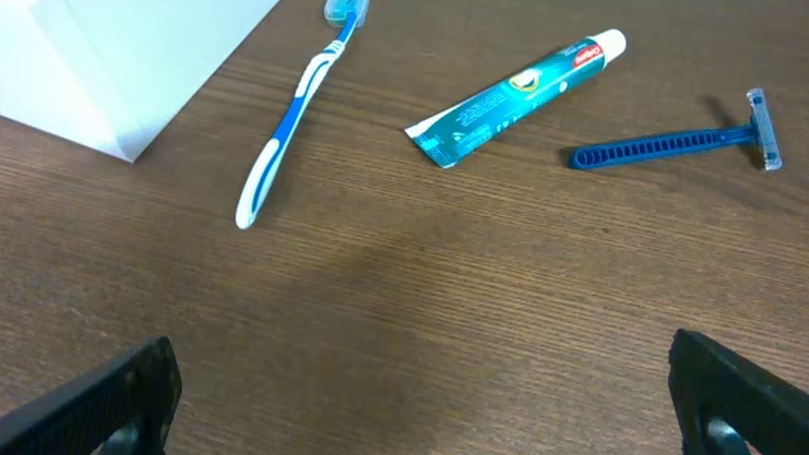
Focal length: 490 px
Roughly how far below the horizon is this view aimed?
60°
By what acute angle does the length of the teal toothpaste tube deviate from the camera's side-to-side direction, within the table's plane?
29°
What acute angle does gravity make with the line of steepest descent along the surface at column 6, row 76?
0°
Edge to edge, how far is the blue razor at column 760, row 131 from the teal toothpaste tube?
3 cm
